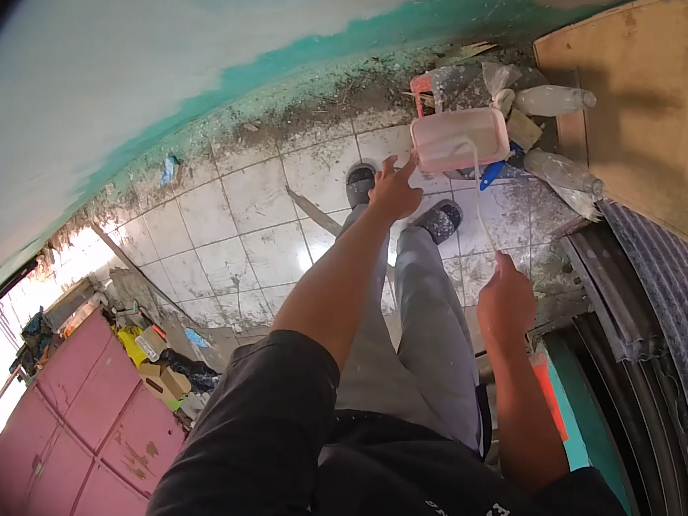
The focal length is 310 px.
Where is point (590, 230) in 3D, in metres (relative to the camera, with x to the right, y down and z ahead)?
(1.011, -0.137, 0.974)

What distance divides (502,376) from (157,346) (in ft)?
6.517

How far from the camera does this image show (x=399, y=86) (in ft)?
3.068

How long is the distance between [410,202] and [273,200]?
32.92 inches

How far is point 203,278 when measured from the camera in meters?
1.468

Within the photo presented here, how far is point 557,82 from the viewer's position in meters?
0.701

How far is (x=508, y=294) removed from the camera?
1.200 feet

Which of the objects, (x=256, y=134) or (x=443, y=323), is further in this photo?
(x=256, y=134)

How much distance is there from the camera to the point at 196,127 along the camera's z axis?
1118 mm

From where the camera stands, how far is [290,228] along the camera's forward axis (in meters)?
1.261

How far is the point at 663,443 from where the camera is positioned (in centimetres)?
39.2

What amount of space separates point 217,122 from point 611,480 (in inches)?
78.97

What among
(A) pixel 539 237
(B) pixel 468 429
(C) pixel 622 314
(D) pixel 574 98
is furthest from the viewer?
(A) pixel 539 237

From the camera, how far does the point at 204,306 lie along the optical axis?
154.9 centimetres

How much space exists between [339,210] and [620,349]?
110.2 cm

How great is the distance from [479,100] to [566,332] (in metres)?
1.190

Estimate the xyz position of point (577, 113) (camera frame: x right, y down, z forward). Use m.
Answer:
(0.640, -0.441, 0.621)

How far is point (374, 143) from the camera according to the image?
104.0 centimetres

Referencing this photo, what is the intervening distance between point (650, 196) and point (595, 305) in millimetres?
480

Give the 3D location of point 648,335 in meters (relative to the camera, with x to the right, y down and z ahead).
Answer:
(0.929, 0.230, 0.577)

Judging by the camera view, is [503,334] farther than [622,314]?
No

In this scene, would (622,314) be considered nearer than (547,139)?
No

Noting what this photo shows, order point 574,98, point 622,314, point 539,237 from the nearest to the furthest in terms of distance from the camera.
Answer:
point 574,98
point 622,314
point 539,237
